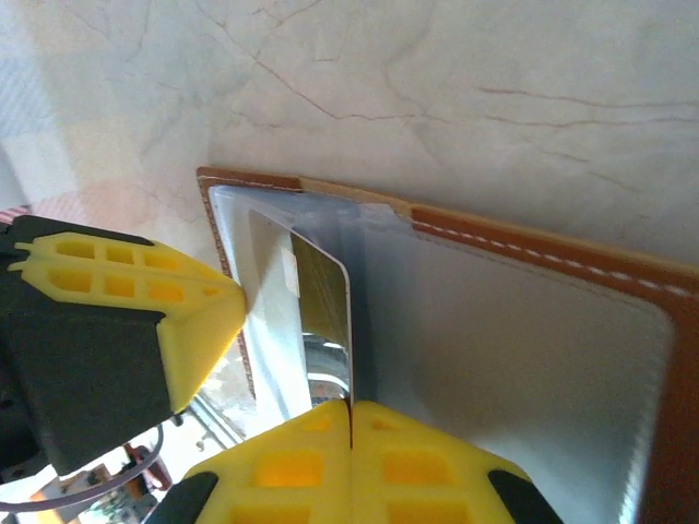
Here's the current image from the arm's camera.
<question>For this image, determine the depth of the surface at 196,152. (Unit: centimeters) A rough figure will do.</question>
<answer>15 cm or so.</answer>
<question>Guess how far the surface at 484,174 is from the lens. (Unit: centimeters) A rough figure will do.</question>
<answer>It's roughly 8 cm from the lens.</answer>
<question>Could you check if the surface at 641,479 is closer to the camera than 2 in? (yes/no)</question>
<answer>No.</answer>
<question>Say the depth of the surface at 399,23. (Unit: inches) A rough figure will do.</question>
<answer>Roughly 3 in.</answer>
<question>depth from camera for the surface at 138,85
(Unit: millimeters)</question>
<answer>165 mm or so.</answer>
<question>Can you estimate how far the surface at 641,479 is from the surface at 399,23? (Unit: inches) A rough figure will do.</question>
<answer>Just about 4 in.</answer>
